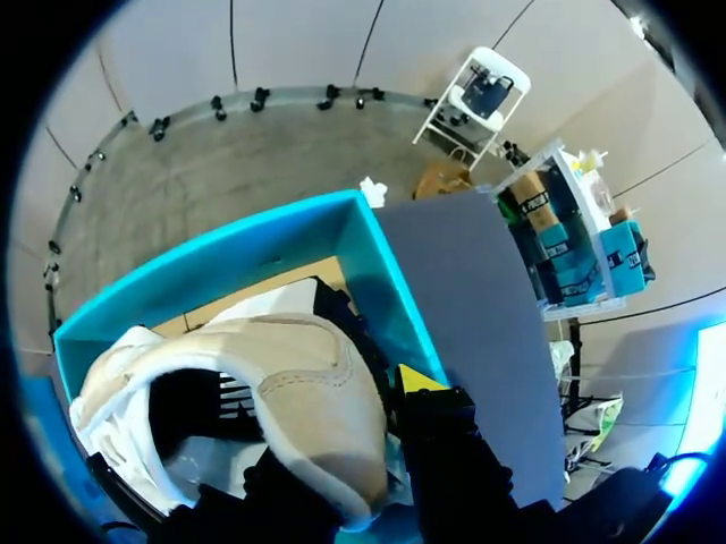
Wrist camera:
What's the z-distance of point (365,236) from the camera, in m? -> 0.173 metres.
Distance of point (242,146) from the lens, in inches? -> 42.4 inches.
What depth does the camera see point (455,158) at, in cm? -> 149.9 centimetres.
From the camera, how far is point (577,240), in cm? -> 85.7 centimetres.
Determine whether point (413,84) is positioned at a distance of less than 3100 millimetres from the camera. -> Yes.
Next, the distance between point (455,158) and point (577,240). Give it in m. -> 1.027 metres.
